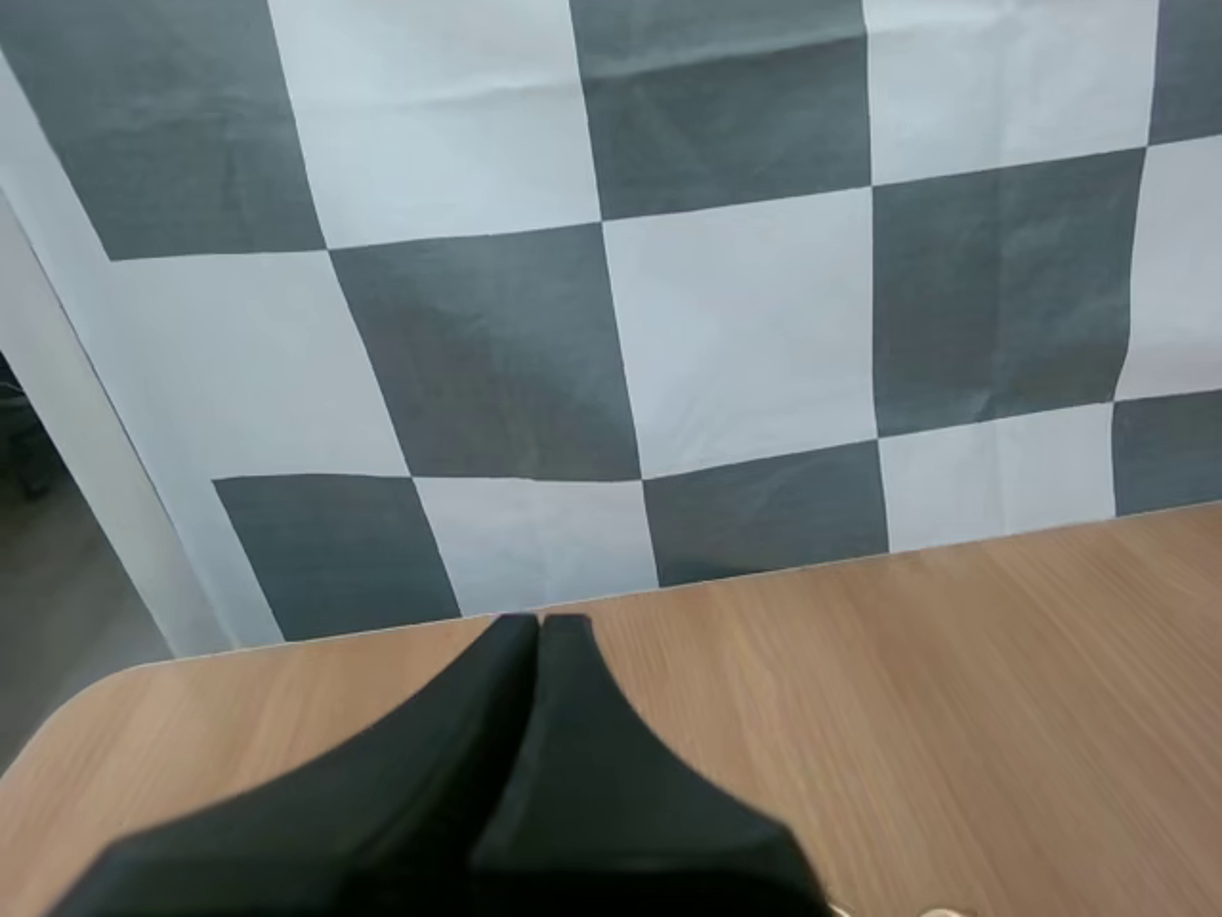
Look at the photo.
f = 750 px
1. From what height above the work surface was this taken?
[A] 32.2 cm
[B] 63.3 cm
[A] 32.2 cm
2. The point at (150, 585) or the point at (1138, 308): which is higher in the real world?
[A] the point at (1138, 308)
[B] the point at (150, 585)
[A] the point at (1138, 308)
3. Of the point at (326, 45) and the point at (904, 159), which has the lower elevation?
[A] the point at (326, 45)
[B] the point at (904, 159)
[B] the point at (904, 159)
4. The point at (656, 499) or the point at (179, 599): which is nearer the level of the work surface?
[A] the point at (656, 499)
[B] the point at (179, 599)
[B] the point at (179, 599)
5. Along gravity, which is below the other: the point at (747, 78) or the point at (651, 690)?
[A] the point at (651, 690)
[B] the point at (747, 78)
[A] the point at (651, 690)
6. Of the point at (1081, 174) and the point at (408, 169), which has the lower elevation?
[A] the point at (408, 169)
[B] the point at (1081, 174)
[B] the point at (1081, 174)
